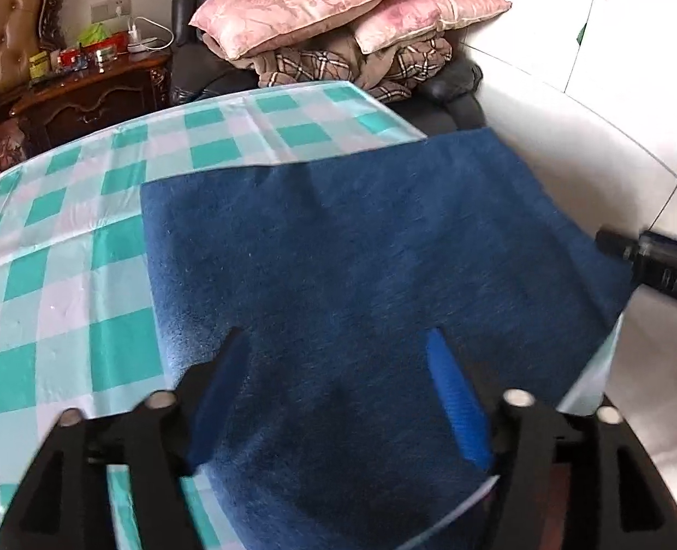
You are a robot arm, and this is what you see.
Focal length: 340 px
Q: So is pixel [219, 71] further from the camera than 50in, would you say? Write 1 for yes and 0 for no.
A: 0
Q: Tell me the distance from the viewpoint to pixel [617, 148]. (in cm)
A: Approximately 61.2cm.
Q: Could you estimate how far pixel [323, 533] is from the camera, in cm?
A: Approximately 12.0cm.
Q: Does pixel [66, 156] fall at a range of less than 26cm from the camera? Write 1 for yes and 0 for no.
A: 0
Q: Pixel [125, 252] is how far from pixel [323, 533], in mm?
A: Approximately 259mm.
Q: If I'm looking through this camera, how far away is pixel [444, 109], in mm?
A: Approximately 884mm.
